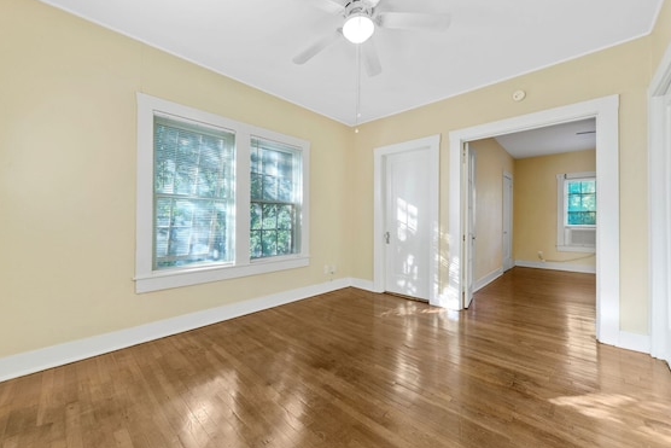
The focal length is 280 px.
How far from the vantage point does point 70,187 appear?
2.11 metres

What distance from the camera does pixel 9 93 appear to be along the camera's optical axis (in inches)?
73.0

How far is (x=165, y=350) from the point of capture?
2382mm

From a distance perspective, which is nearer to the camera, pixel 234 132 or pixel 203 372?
pixel 203 372

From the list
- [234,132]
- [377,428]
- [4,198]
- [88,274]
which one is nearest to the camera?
[377,428]

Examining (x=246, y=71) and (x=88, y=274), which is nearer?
(x=88, y=274)

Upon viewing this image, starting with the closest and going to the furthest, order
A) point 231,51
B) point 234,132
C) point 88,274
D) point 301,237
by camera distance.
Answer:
point 88,274 < point 231,51 < point 234,132 < point 301,237

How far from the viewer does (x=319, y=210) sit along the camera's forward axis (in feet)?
14.0

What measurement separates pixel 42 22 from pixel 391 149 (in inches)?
152

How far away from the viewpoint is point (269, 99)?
11.7 ft

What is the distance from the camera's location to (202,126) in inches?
115

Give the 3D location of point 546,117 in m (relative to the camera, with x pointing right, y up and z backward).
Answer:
(2.19, 1.12, -2.97)

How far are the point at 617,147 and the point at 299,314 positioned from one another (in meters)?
3.57

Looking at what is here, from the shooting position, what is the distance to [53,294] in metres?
2.06

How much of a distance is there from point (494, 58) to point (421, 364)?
2.99 metres

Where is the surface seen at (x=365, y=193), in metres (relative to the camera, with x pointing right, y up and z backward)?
(0.47, 0.52, -4.63)

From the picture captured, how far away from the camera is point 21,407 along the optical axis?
1625mm

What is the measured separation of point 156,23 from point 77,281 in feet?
7.41

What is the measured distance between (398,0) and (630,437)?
301 centimetres

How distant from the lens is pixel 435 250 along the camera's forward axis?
148 inches

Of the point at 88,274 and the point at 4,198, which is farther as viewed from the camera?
the point at 88,274

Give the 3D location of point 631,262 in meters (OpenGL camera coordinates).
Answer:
(2.62, -0.33, -2.60)

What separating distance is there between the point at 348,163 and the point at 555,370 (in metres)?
3.65
